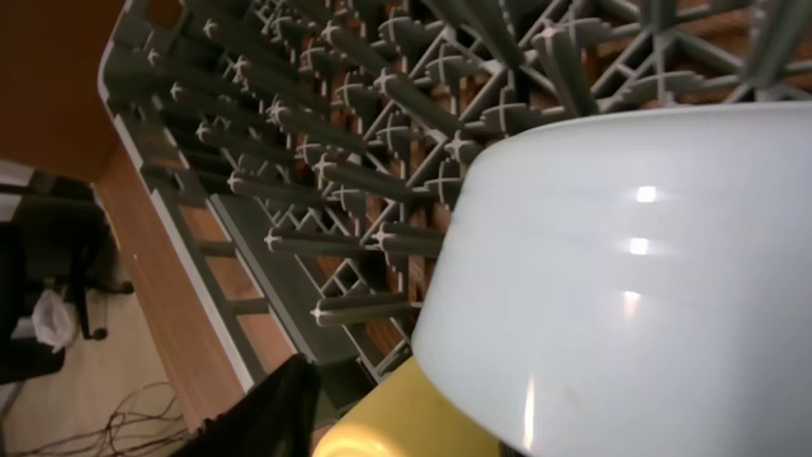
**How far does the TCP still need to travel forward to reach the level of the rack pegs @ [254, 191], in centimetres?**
16.9 cm

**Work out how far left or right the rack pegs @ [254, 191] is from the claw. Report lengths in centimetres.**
left by 9.4 cm

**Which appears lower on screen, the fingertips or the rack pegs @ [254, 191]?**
the fingertips

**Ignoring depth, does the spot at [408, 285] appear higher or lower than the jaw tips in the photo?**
higher

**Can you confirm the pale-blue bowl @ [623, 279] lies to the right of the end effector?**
yes

